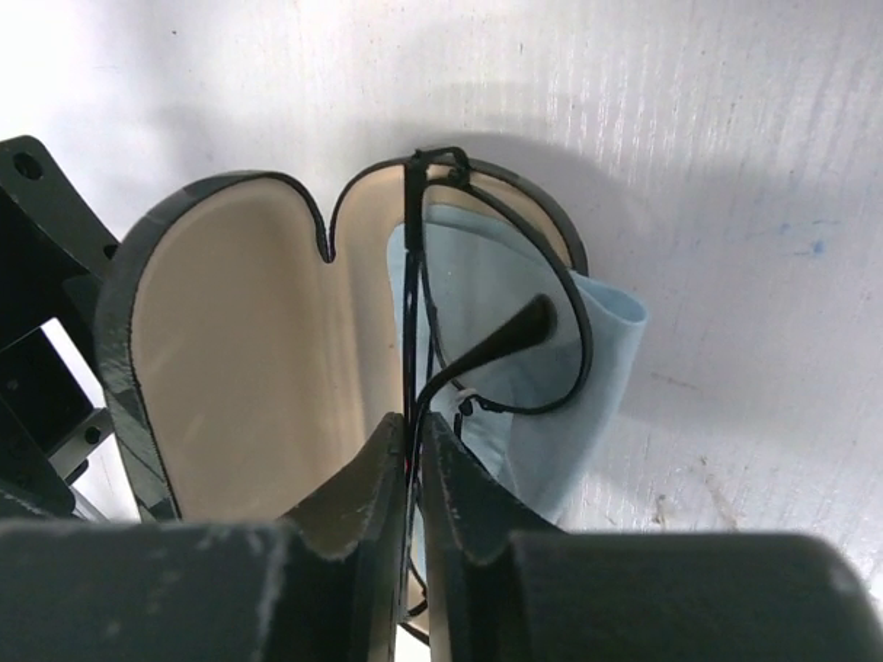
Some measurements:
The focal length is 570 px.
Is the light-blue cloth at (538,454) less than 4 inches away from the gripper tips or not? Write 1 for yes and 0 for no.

1

